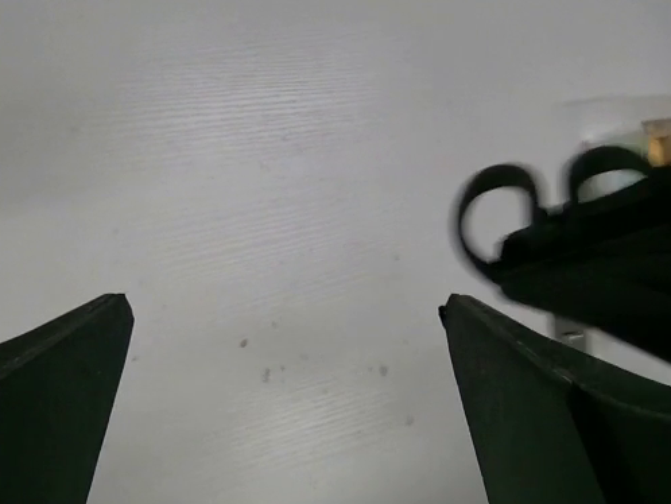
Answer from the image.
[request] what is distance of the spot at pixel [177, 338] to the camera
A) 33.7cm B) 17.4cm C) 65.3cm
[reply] A)
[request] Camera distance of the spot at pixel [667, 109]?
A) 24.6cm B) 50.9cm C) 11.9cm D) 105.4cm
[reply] B)
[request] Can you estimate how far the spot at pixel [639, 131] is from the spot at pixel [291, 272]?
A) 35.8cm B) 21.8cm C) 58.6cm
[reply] A)
